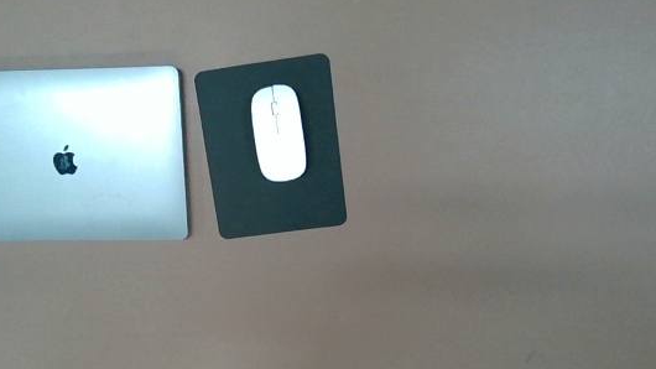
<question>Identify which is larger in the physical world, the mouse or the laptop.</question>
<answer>the laptop</answer>
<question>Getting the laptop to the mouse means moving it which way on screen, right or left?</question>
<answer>right</answer>
